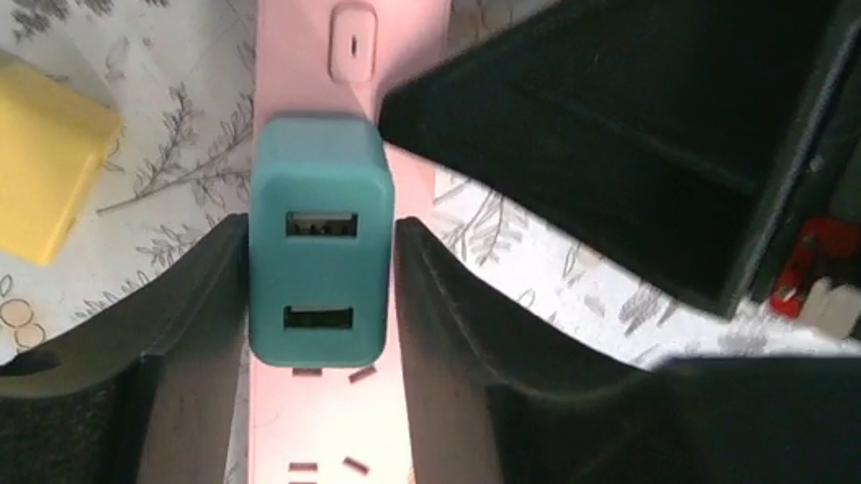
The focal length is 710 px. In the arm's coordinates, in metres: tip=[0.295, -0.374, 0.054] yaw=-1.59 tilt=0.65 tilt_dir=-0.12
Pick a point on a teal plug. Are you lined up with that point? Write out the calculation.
Teal plug: pixel (323, 182)
Spot straight below the gripper: (324, 228)
Error right in the image: about -0.001 m
Error up in the image: about 0.016 m
Image right, in the arm's axes = (cos(yaw), sin(yaw)) = (cos(-1.59), sin(-1.59)) = (-0.019, -1.000)
Image up, in the arm's axes = (-sin(yaw), cos(yaw)) = (1.000, -0.019)
Move = error right * image right + error up * image up = -0.001 * (-0.019, -1.000) + 0.016 * (1.000, -0.019) = (0.016, 0.001) m
New position = tip + move = (0.295, -0.374) + (0.016, 0.001) = (0.311, -0.373) m
Distance to move = sqrt(0.016^2 + 0.001^2) = 0.016 m
Lined up (within 0.02 m)? 0.016 < 0.02, so yes
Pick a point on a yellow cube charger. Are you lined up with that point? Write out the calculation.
Yellow cube charger: pixel (0, 149)
Spot straight below the gripper: (324, 228)
Error right in the image: about -0.074 m
Error up in the image: about 0.013 m
Image right, in the arm's axes = (cos(yaw), sin(yaw)) = (cos(-1.59), sin(-1.59)) = (-0.019, -1.000)
Image up, in the arm's axes = (-sin(yaw), cos(yaw)) = (1.000, -0.019)
Move = error right * image right + error up * image up = -0.074 * (-0.019, -1.000) + 0.013 * (1.000, -0.019) = (0.014, 0.074) m
New position = tip + move = (0.295, -0.374) + (0.014, 0.074) = (0.309, -0.300) m
Distance to move = sqrt(0.014^2 + 0.074^2) = 0.075 m
Lined up (within 0.02 m)? 0.075 >= 0.02, so no
